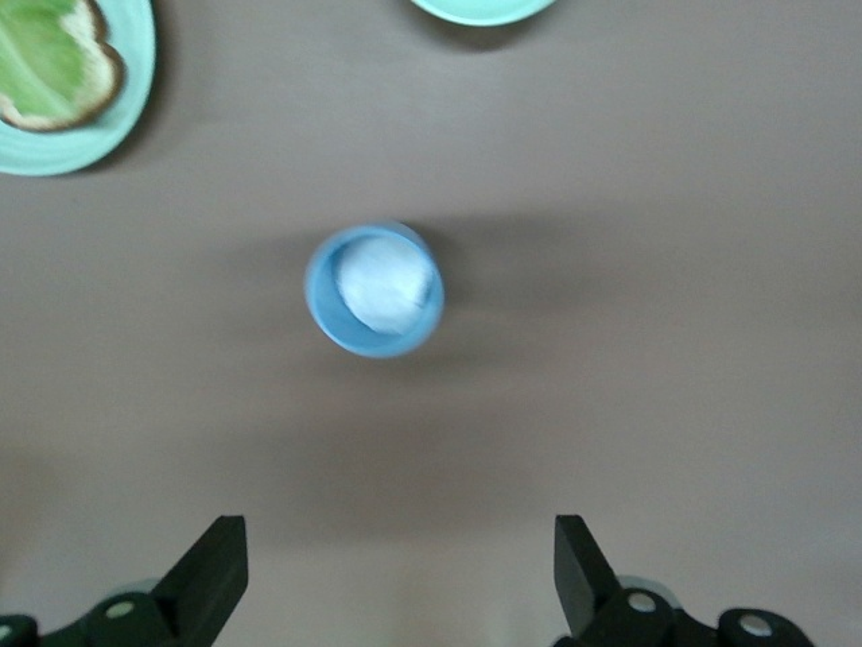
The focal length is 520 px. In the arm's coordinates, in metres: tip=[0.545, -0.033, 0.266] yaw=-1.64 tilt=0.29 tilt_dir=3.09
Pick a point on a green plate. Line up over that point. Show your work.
Green plate: pixel (28, 154)
Going straight down, the gripper lands at: (416, 313)
Gap right in the picture ≈ -0.274 m
Gap up in the picture ≈ 0.104 m
Picture right, in the arm's axes = (cos(yaw), sin(yaw)) = (cos(-1.64), sin(-1.64)) = (-0.069, -0.998)
Picture up, in the arm's axes = (-sin(yaw), cos(yaw)) = (0.998, -0.069)
Move = gap right × picture right + gap up × picture up = -0.274 × (-0.069, -0.998) + 0.104 × (0.998, -0.069) = (0.123, 0.266) m
New position = tip + move = (0.545, -0.033) + (0.123, 0.266) = (0.668, 0.233) m
Length of the move = √(0.123² + 0.266²) = 0.293 m
Lined up to begin with (within 0.02 m)? 0.293 ≥ 0.02, so no
